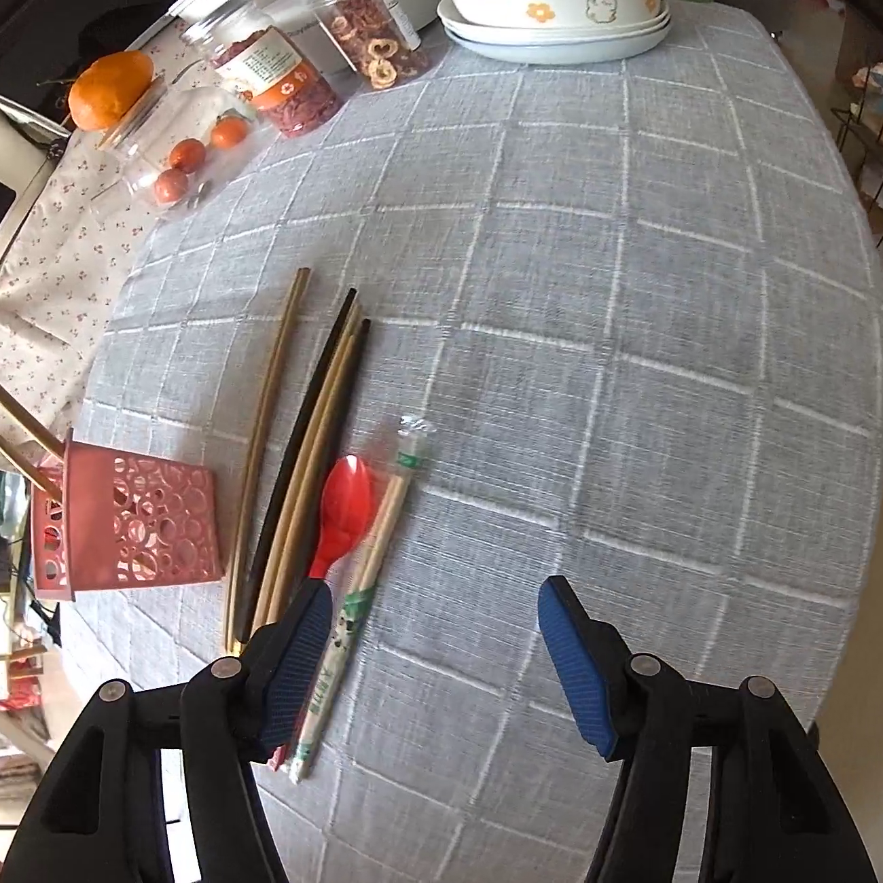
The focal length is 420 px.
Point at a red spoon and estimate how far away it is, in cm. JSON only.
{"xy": [343, 502], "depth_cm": 18.0}
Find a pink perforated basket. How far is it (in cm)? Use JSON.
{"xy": [130, 524], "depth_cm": 16.0}
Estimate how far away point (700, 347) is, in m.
0.139
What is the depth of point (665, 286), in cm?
14.5
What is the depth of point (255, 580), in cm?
19.8
